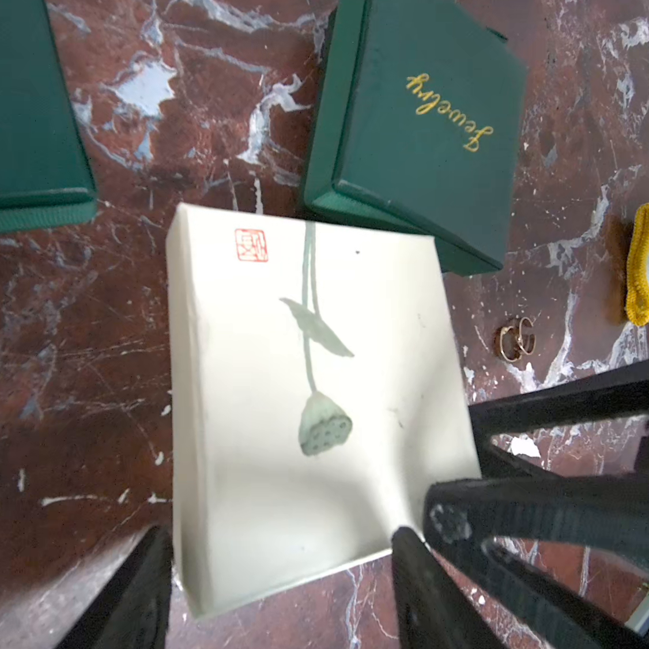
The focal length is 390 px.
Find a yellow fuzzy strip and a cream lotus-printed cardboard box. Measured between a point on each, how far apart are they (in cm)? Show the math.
Yellow fuzzy strip: at (640, 295), depth ≈ 26.8 cm
Cream lotus-printed cardboard box: at (320, 415), depth ≈ 10.0 cm
Gap across the image ≈ 24.0 cm
Depth gap = 26.8 - 10.0 = 16.8 cm
Straight-line distance = √(gap across the image² + depth gap²) = √(24.0² + 16.8²) = 29.3 cm
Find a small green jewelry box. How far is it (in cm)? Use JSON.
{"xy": [412, 154], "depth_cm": 13.2}
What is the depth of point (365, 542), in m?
0.10
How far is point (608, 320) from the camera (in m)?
0.26
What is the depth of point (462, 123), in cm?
14.4
